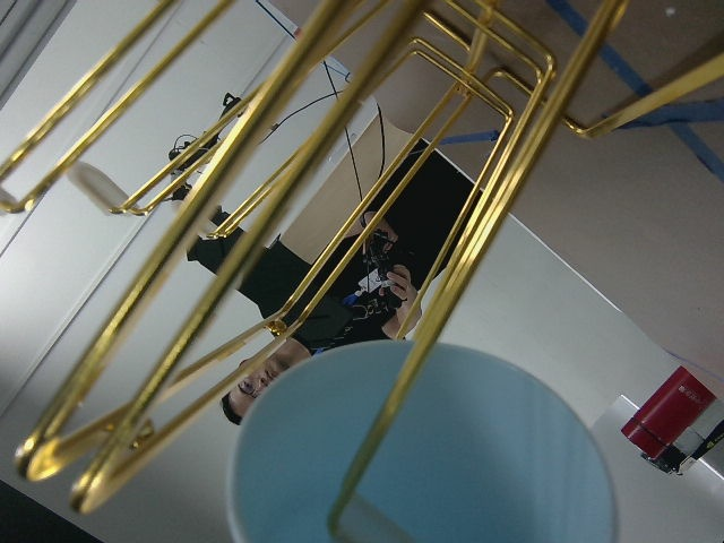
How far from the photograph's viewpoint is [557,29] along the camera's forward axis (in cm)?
20.0

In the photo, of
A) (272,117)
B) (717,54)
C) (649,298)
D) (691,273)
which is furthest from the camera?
(649,298)

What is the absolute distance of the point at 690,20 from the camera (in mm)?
147

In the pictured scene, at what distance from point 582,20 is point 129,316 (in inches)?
6.89

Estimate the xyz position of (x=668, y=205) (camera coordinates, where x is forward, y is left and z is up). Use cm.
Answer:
(27.0, -15.8, 3.5)

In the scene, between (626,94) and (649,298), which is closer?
(626,94)

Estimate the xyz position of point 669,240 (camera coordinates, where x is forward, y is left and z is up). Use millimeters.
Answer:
(314, -184, 20)

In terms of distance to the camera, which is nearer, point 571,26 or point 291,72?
point 291,72

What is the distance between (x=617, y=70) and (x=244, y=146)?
0.162 m

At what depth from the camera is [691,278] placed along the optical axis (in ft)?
1.133

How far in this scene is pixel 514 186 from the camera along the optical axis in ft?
0.411

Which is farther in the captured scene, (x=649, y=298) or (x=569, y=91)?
(x=649, y=298)

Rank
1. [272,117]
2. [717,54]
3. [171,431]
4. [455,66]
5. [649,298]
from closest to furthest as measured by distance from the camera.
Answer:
[272,117]
[171,431]
[717,54]
[455,66]
[649,298]

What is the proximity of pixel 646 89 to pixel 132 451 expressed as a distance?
204 millimetres

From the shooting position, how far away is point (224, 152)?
9.6cm

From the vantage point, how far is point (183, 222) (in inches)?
4.02

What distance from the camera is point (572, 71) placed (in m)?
0.112

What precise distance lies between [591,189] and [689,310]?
0.162 metres

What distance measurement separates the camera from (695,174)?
0.730ft

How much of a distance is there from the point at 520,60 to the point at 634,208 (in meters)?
0.122

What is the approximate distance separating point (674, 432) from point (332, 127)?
0.871 metres

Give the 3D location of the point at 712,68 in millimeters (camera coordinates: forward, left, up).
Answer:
(153, -102, 60)

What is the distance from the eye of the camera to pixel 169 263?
11.0 centimetres
